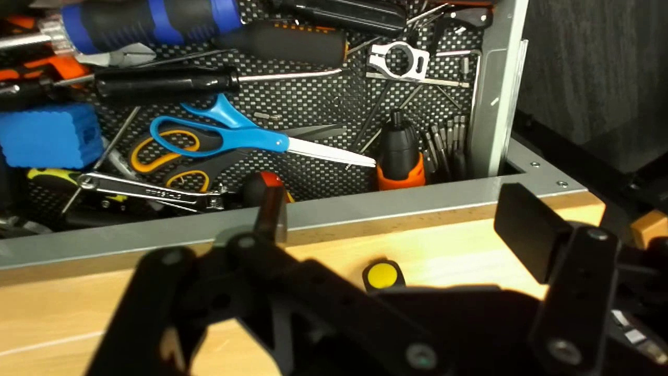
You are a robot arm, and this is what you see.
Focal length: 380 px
Prompt: Locate a blue block and estimate the distance from the camera (centimetres). It may not be in the frame, in which case answer "can't see it".
Response: <49, 135>, 33 cm

